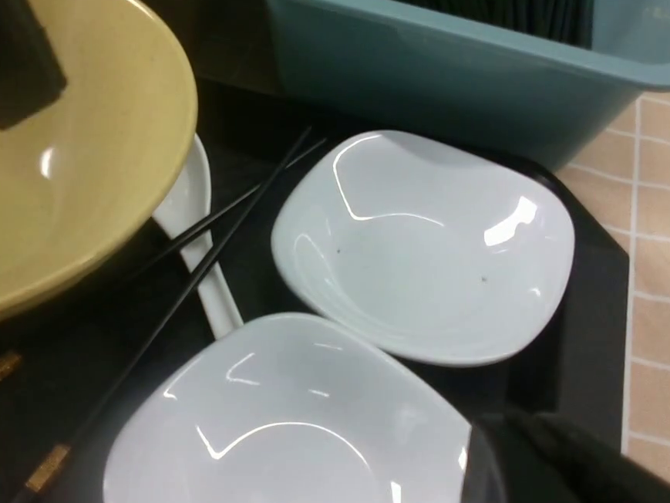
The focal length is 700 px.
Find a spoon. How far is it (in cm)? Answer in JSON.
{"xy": [185, 207], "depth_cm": 37.4}
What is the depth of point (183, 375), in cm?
28.5
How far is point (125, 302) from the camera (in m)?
0.34
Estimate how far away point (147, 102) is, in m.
0.31
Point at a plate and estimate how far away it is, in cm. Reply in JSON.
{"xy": [291, 444], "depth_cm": 29.4}
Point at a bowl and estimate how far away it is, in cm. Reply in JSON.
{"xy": [422, 240], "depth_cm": 37.0}
